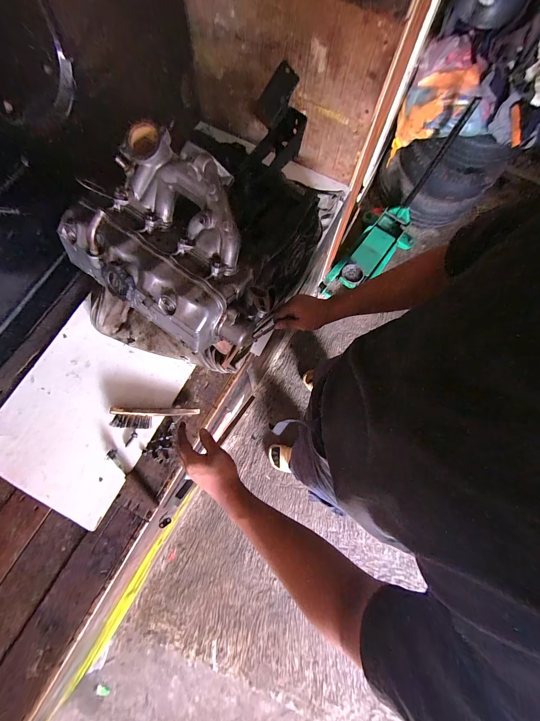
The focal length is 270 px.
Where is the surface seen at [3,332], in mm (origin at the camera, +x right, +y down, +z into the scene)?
(-650, -68, 658)

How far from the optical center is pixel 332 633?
0.287 m

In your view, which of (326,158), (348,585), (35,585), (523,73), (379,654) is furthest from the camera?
(523,73)

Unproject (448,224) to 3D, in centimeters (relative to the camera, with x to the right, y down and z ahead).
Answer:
(101.5, -76.9, 153.1)

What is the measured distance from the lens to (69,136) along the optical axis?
54.7 centimetres

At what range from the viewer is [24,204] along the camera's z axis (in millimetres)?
545

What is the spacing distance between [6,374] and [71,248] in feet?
1.459

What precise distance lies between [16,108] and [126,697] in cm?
190.9

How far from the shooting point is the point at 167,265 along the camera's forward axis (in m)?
0.439

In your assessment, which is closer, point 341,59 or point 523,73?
point 341,59

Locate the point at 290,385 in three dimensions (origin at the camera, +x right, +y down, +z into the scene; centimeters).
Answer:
(10.5, 12.7, 136.9)

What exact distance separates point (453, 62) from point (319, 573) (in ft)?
5.609

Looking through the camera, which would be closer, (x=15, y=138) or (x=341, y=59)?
(x=15, y=138)

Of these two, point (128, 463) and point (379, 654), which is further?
point (128, 463)

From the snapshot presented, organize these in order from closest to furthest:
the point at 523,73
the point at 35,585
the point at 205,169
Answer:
the point at 205,169
the point at 35,585
the point at 523,73

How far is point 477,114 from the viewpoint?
3.591 feet

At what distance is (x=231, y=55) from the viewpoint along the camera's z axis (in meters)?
0.676

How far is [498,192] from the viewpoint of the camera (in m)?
1.617

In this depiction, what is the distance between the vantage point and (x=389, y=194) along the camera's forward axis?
5.512 feet

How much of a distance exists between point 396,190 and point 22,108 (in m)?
1.804

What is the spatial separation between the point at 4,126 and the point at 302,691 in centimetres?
188.1

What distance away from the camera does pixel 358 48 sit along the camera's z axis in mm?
569

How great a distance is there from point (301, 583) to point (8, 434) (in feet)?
2.404
